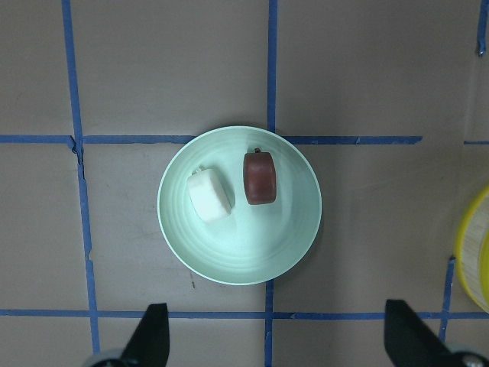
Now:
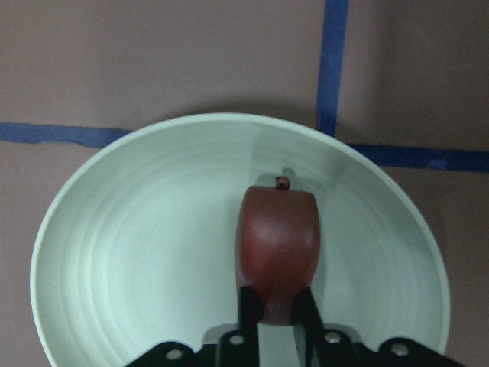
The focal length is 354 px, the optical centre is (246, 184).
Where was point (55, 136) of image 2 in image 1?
[162, 140]
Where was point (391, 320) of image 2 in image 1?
[304, 206]
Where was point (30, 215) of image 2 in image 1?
[148, 175]
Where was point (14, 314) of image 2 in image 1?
[137, 225]
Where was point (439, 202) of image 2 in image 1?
[317, 157]
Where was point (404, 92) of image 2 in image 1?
[299, 116]
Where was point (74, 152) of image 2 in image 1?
[170, 146]
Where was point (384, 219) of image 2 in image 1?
[295, 162]
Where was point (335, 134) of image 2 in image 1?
[275, 132]
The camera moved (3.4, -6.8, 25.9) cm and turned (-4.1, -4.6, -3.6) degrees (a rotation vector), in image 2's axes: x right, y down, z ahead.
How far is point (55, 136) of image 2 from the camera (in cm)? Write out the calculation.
In image 1: (162, 140)
Lens distortion: small
Without the rotation = (162, 140) rotated by (4.1, 4.6, 3.6) degrees = (194, 111)
Disparity in x = 194 - 55 = 139 px
Pixels from centre = 194 - 246 = -52 px
Depth = (focal length * move right - pixels from centre * move ahead) / disparity = (354 * 3.4 - (-52) * 25.9) / 139 = (1203.6 - (-1346.8)) / 139 = 2550.4 / 139 = 18.3 cm
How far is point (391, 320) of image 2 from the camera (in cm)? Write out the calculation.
In image 1: (304, 206)
Lens distortion: small
Without the rotation = (304, 206) rotated by (4.1, 4.6, 3.6) degrees = (333, 185)
Disparity in y = 185 - 320 = -135 px
Pixels from centre = 185 - 184 = 1 px
Depth = (focal length * move down - pixels from centre * move ahead) / disparity = (354 * (-6.8) - 1 * 25.9) / (-135) = (-2407.2 - 25.9) / (-135) = -2433.1 / (-135) = 18.0 cm
